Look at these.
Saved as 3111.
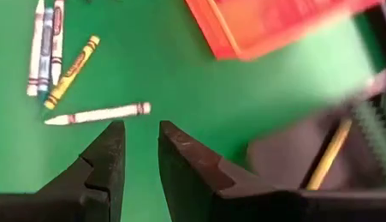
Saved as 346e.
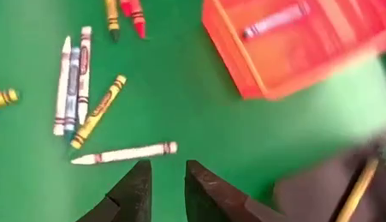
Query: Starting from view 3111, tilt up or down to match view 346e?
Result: Up.
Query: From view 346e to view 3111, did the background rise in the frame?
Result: Yes.
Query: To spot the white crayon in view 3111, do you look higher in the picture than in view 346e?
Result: Yes.
